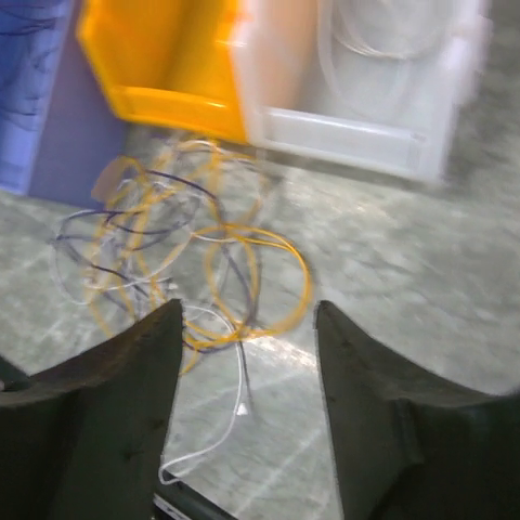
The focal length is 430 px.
**If this photo were placed immediately to the left of another photo, would the yellow bin at pixel x=158, y=53 be closer to the join than to this photo's outer edge?**
No

**Does a leftward nudge carry the blue bin at pixel x=15, y=116 toward the centre or away from the centre of the image?**
Away from the centre

